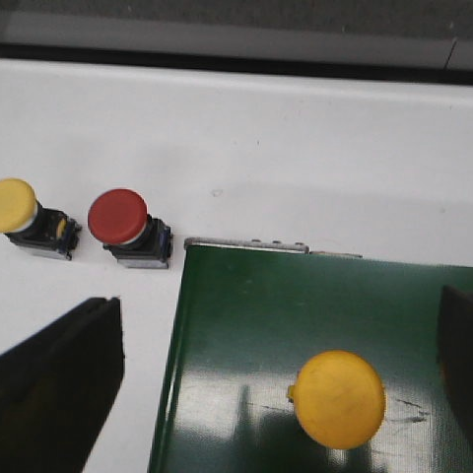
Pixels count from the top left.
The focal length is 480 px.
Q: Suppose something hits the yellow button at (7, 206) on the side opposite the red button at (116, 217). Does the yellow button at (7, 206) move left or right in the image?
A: Right.
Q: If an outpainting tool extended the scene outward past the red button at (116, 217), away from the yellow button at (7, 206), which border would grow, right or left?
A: Right.
